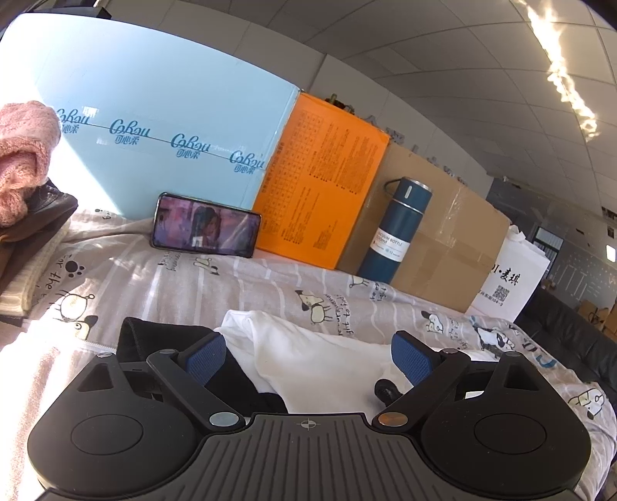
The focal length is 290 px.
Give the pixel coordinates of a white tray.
This image doesn't seem to have a white tray in it.
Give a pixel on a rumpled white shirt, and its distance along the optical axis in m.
(x=320, y=358), 0.225 m
